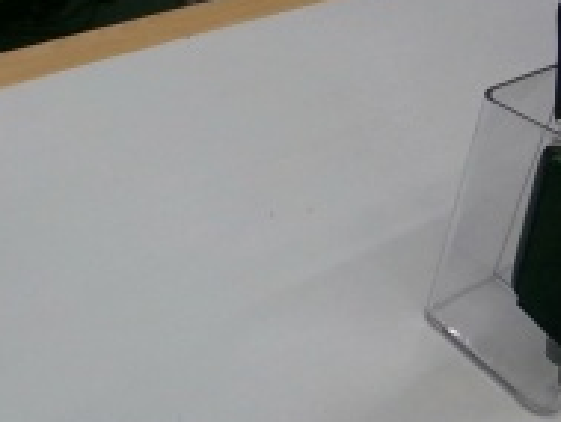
1. How far from the camera would you say the box seen at (x=506, y=141) is?
0.21 m
2. Need the closer of point (x=283, y=319) and point (x=327, y=34) to the camera.
Point (x=283, y=319)
3. Estimate the camera's range to point (x=292, y=387).
0.25 m
4. 0.7 m — is point (x=75, y=313) closer than that to the camera? Yes or no?
Yes
